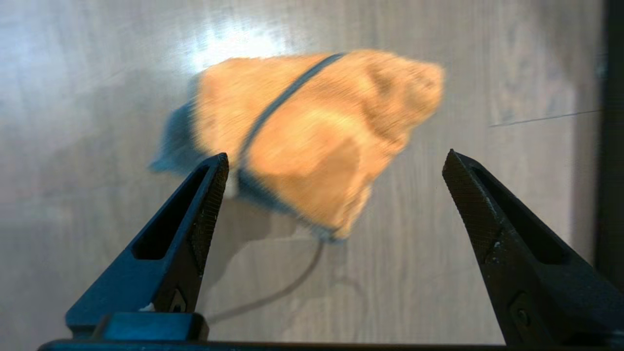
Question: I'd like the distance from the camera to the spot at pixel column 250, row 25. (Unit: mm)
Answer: 227 mm

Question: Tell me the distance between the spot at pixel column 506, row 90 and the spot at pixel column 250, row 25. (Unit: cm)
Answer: 25 cm

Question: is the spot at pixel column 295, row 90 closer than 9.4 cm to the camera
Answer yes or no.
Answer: no

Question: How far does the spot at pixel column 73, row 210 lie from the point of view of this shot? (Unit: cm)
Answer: 21 cm

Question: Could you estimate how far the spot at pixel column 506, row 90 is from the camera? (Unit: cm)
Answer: 30 cm

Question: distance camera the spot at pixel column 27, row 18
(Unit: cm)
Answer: 19 cm

